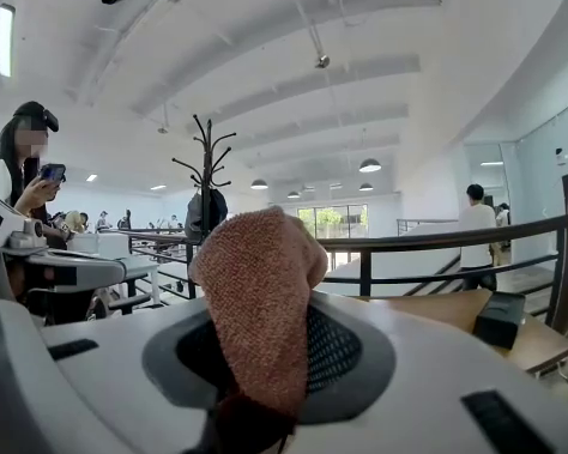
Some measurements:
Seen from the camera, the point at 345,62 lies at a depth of 2.4 metres.
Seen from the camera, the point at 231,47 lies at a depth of 1.9 metres.
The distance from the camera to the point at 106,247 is 1.4 metres.
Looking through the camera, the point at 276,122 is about 4.4 metres away.
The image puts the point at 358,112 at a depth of 3.8 metres.
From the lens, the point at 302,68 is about 2.6 metres away.
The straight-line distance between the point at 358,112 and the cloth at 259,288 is 5.1 metres.
